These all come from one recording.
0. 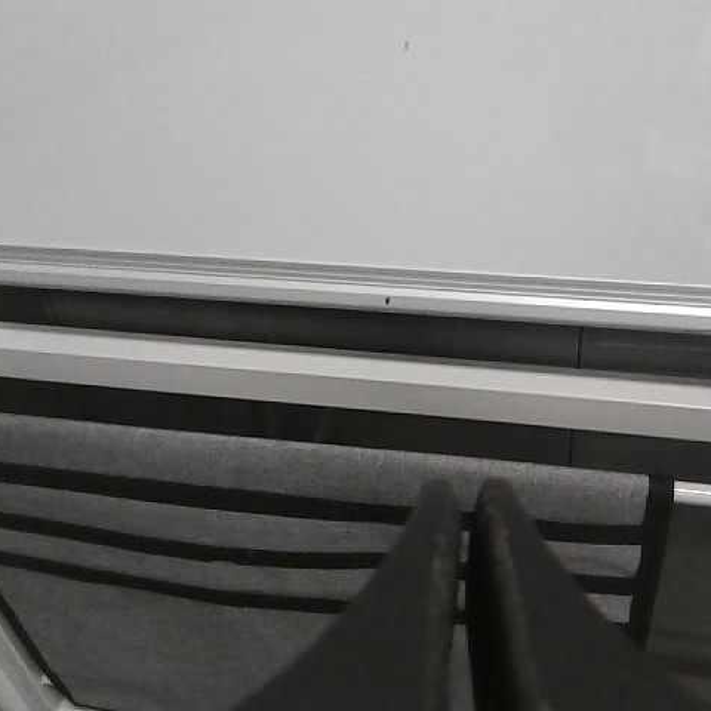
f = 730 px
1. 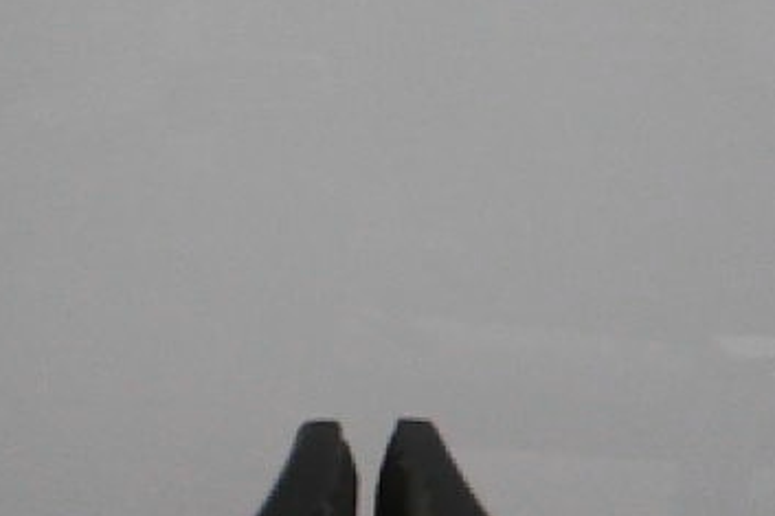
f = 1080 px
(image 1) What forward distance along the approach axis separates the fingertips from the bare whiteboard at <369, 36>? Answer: 0.150 meters
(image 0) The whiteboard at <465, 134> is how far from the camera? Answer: 0.241 meters
